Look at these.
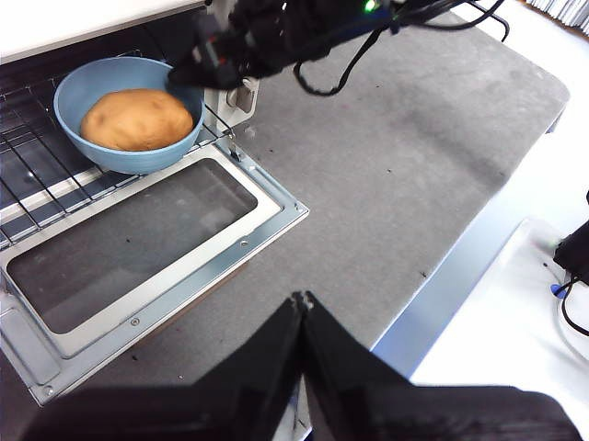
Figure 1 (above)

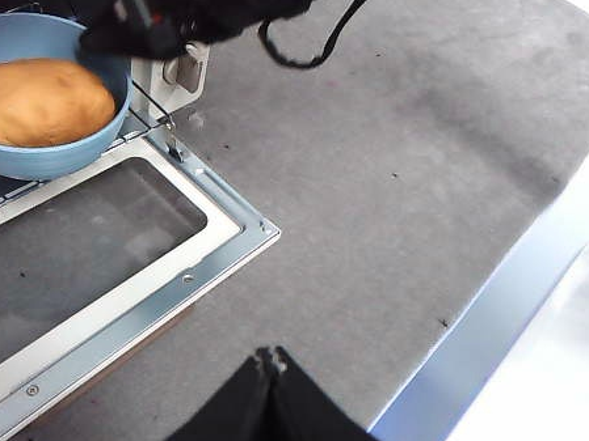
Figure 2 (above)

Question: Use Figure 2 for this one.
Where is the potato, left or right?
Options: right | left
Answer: left

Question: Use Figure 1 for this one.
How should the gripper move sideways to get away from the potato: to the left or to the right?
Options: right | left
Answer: right

